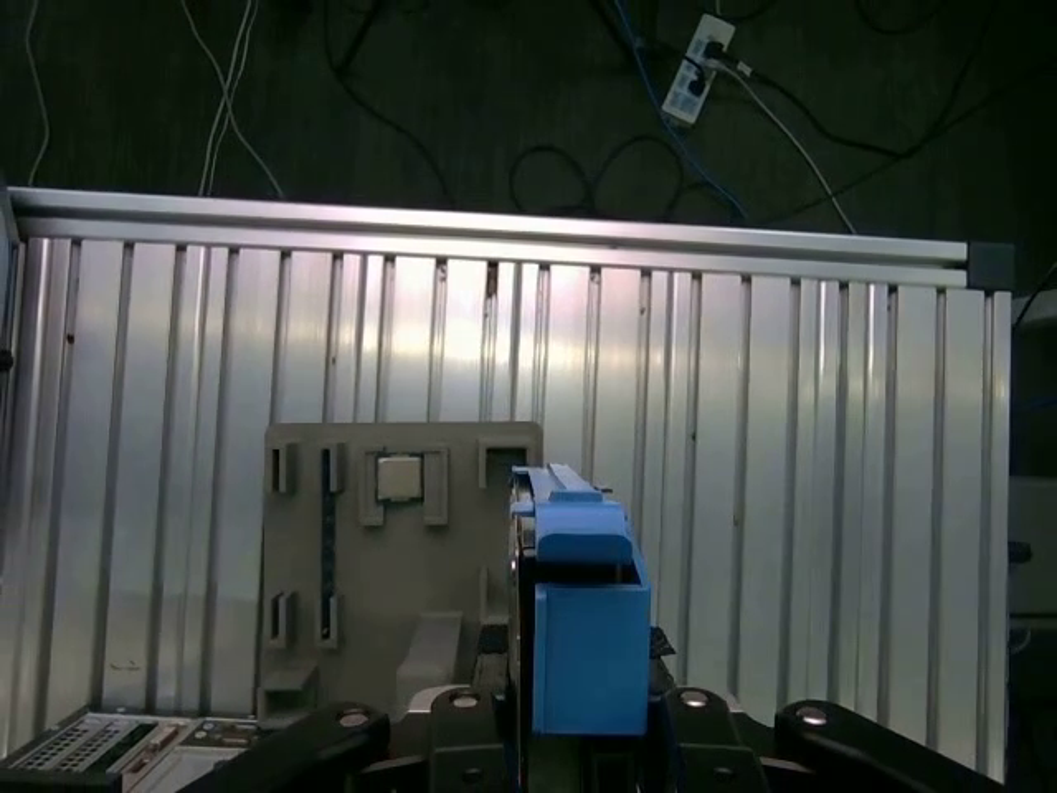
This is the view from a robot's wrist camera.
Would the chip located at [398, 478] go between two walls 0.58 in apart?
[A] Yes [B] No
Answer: [B]
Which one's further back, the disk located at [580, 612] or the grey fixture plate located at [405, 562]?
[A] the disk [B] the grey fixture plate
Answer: [B]
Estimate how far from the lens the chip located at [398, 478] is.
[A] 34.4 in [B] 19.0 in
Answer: [B]
